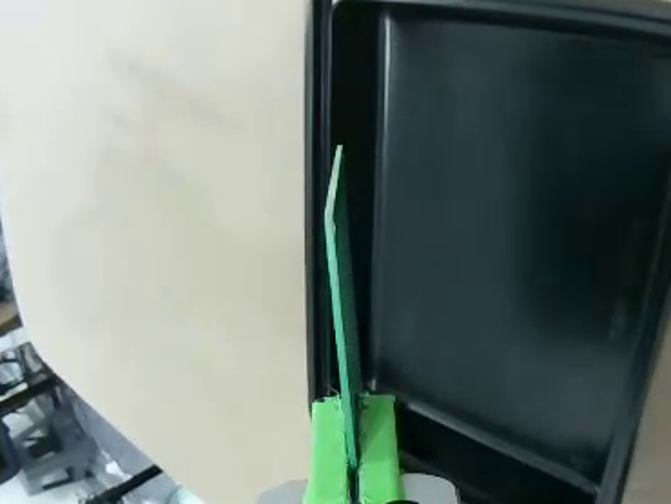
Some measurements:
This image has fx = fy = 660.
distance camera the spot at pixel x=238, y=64 ~0.297 m
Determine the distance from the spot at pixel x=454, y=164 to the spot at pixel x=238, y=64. ~0.123 m
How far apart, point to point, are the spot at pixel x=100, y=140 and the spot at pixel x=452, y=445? ~0.294 m
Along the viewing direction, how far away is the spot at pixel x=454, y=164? ~0.231 m
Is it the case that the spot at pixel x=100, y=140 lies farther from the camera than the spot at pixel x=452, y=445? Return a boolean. true
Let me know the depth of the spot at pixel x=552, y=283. ~0.218 m
